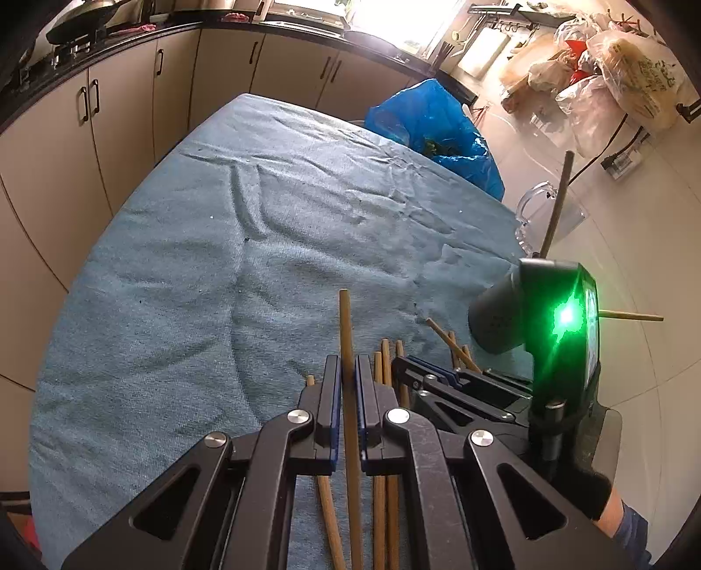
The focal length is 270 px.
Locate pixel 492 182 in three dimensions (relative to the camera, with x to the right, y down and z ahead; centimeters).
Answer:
(40.4, -31.1, 63.0)

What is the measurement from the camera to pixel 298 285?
0.724ft

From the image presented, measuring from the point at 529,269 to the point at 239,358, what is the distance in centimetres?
17.9

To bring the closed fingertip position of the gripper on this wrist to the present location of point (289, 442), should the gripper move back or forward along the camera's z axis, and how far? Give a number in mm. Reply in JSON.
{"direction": "back", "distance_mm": 61}

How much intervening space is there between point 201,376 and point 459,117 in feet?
2.73

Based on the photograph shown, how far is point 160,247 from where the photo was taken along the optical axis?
18.2 centimetres

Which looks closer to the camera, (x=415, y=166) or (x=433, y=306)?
(x=433, y=306)

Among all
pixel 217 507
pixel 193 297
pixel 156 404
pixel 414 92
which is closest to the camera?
pixel 217 507

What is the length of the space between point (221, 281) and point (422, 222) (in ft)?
0.85

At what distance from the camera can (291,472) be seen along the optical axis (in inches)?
2.52

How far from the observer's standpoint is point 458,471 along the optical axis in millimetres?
63

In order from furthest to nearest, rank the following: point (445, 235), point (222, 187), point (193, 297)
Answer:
point (445, 235) → point (222, 187) → point (193, 297)

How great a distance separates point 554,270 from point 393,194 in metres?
0.29

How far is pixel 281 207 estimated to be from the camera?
25.5 centimetres

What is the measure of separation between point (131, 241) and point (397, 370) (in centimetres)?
25.0

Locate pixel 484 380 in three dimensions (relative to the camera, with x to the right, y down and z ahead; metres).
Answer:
(0.096, 0.061, 0.166)

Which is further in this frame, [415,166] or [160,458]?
[415,166]

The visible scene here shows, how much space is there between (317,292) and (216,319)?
86 mm

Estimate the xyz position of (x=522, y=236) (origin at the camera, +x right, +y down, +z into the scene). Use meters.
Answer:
(0.359, -0.117, 0.463)

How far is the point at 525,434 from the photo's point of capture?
0.288ft

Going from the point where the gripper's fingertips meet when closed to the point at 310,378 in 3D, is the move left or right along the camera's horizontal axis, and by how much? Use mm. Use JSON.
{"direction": "left", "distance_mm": 26}

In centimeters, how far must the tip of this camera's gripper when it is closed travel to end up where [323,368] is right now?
6.9

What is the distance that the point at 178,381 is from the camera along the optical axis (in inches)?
5.76

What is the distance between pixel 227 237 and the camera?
21.4cm

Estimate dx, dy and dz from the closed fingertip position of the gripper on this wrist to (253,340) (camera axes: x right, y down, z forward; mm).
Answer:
(-67, -2, 52)

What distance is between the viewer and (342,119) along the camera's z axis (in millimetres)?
1189

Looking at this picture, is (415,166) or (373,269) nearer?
(373,269)
